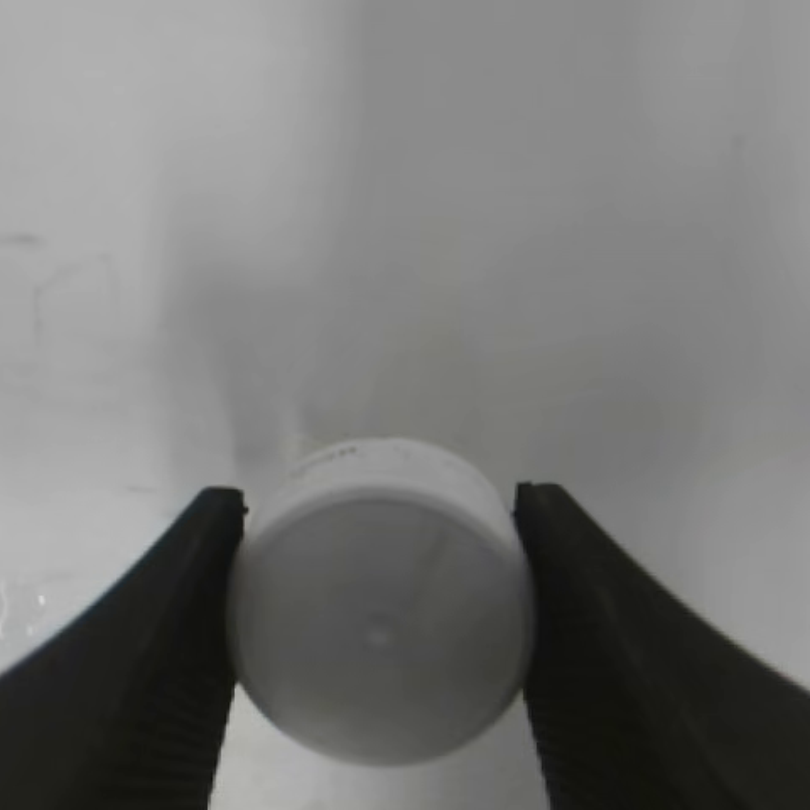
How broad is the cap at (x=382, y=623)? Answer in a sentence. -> A gripper closing on the cap at (x=382, y=623) needs an opening of about 3.7 cm.
